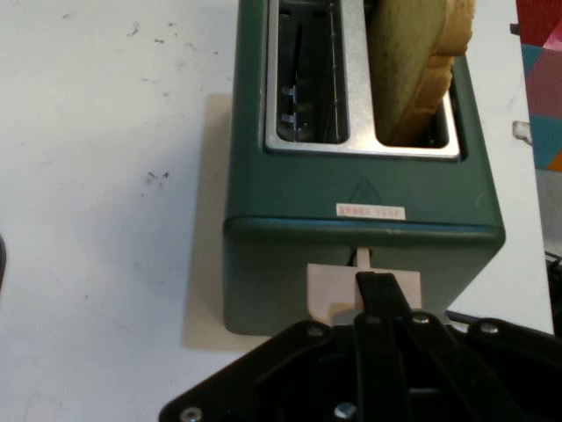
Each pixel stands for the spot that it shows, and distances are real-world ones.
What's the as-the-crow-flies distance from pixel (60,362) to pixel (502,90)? 432 mm.
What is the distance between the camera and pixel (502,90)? 496 mm.
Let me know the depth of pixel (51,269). 382 mm.
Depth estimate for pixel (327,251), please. 239 mm.
